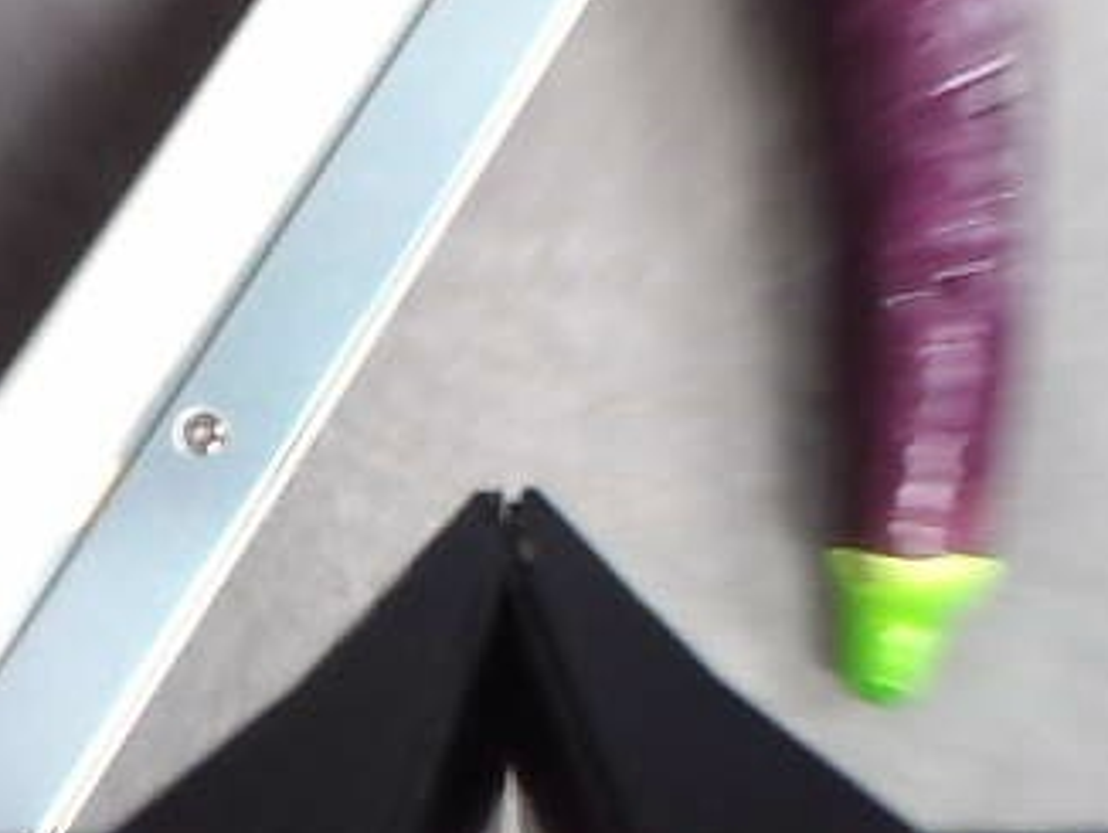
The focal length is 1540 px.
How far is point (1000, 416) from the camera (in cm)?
28.5
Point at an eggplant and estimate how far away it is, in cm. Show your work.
Position in the image: (912, 209)
Opposite edges: (835, 231), (1025, 220)
Span in the image = √((1025 − 835)² + (231 − 220)²) = 190 px
True span ≈ 3.4 cm
Distance = focal length × true span ÷ span in the image = 1540 × 3.4 ÷ 190 = 27.6 cm
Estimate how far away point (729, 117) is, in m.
0.307
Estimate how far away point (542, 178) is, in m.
0.297
